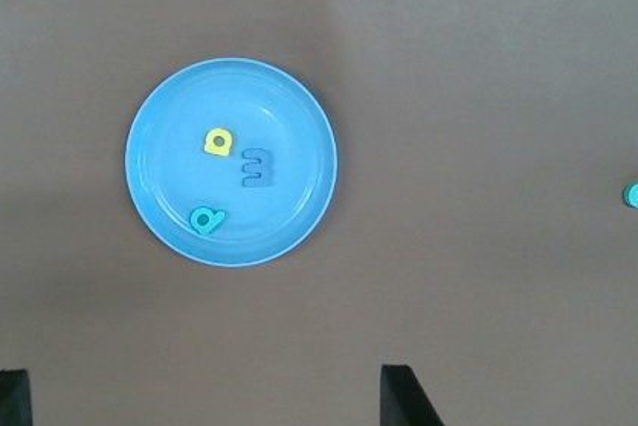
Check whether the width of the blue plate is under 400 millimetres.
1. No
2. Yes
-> 2. Yes
